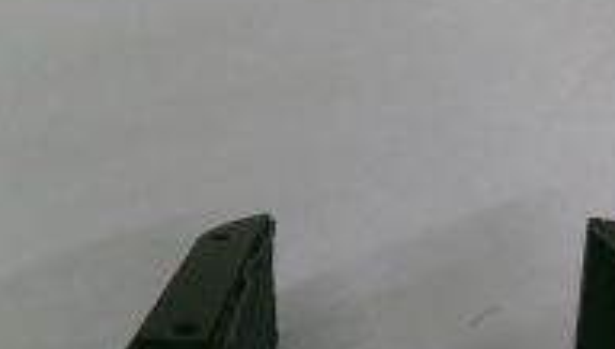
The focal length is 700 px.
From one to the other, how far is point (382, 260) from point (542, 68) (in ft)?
0.173

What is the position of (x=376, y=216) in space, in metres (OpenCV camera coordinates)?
(0.013, 0.008, 0.125)

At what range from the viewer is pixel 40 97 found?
135 millimetres

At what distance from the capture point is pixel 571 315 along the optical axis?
11.7 cm

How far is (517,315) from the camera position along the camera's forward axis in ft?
0.385

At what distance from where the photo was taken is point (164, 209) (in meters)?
0.126

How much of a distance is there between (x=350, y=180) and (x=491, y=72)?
37 mm

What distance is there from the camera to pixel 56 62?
139 mm

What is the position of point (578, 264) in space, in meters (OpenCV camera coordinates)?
(0.049, 0.016, 0.121)

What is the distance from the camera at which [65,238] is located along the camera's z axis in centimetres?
12.4

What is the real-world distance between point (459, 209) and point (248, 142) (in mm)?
41

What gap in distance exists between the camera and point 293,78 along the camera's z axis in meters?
0.137

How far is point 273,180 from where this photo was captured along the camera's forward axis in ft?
0.421

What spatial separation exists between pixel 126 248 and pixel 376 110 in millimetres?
52

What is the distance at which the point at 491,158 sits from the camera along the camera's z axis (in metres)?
0.130

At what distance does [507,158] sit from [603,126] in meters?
0.021

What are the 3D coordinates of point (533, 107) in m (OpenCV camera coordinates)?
(0.045, -0.013, 0.135)

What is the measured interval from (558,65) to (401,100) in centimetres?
3.4
